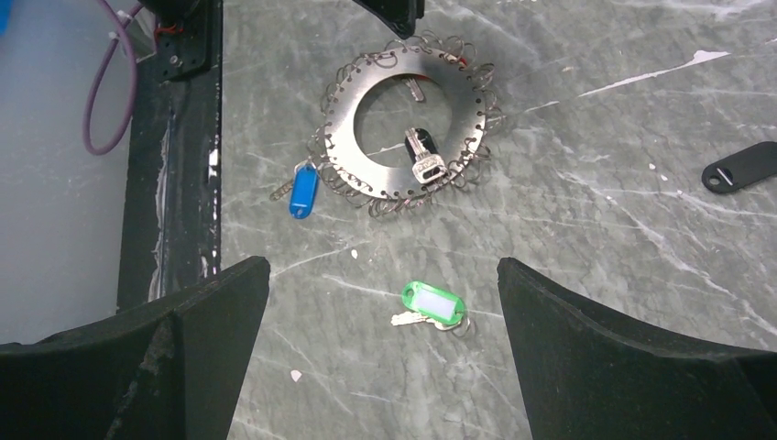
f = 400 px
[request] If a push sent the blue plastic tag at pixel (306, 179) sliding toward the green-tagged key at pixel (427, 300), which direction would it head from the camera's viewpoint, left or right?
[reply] Right.
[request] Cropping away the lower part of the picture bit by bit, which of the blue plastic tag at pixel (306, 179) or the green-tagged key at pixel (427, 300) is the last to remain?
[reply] The blue plastic tag.
